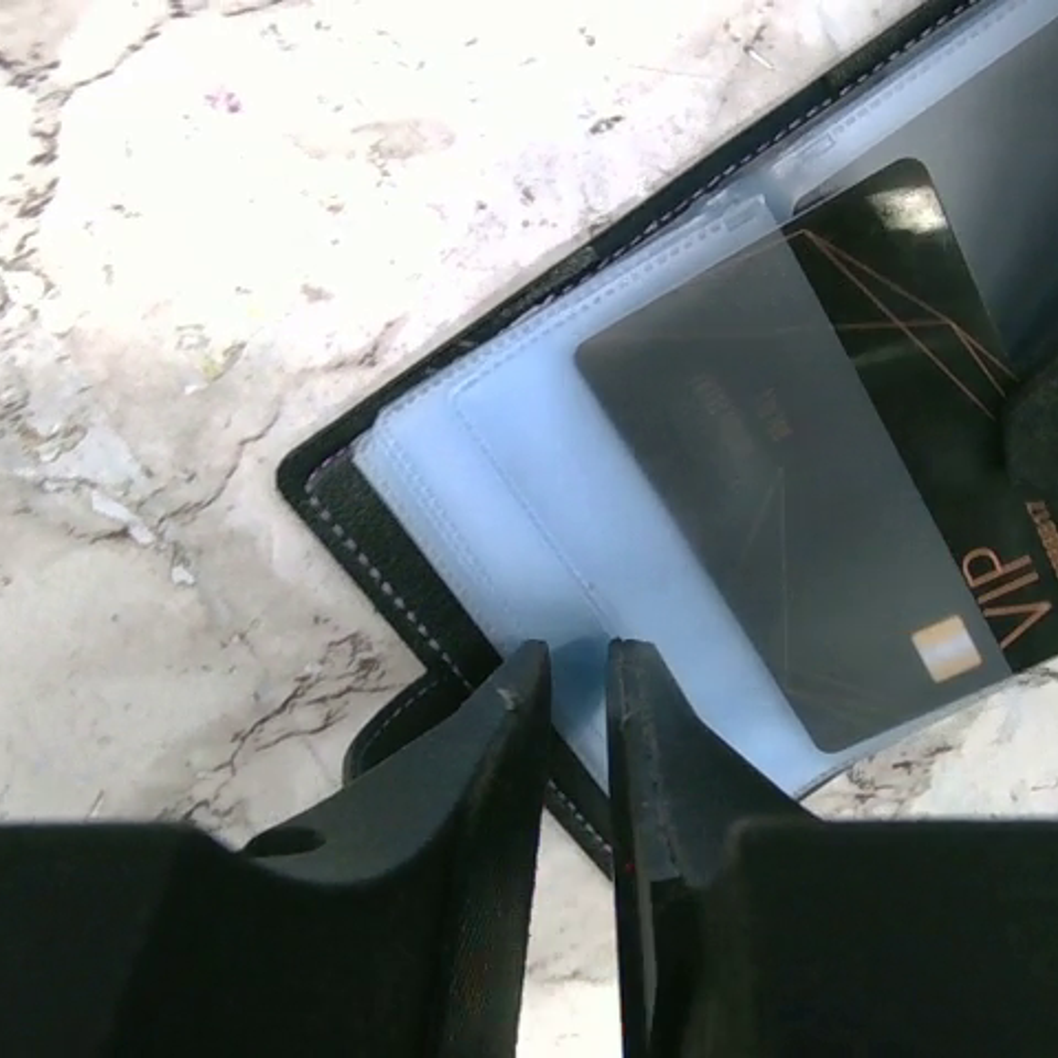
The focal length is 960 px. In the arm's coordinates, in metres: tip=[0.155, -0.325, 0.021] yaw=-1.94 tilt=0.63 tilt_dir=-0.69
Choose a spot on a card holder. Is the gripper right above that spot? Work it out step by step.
Card holder: pixel (327, 490)
Spot straight below the gripper: (572, 645)
Offset right in the image ≈ -0.036 m
Offset up in the image ≈ 0.028 m
Image right, in the arm's axes = (cos(yaw), sin(yaw)) = (cos(-1.94), sin(-1.94)) = (-0.361, -0.933)
Image up, in the arm's axes = (-sin(yaw), cos(yaw)) = (0.933, -0.361)
Move = offset right × image right + offset up × image up = -0.036 × (-0.361, -0.933) + 0.028 × (0.933, -0.361) = (0.039, 0.023) m
Goal = tip + move = (0.155, -0.325) + (0.039, 0.023) = (0.194, -0.302) m
Distance to move = √(0.039² + 0.023²) = 0.045 m
Lined up (within 0.02 m)? 0.045 ≥ 0.02, so no
